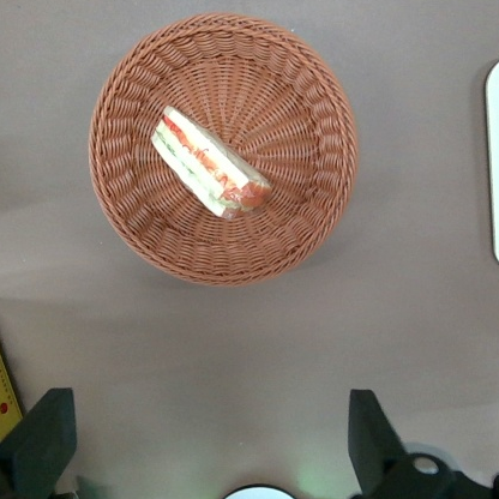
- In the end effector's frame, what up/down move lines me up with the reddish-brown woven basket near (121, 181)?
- It's 6.5 centimetres up in the gripper's frame.
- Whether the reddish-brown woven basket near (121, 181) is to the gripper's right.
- no
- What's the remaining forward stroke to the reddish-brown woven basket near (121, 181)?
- 39.0 centimetres in the pointing direction.
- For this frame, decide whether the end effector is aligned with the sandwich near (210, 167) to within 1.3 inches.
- no
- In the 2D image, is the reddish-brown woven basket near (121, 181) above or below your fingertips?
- In the 2D image, the reddish-brown woven basket near (121, 181) is above the fingertips.
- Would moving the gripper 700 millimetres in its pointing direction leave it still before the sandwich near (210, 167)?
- no
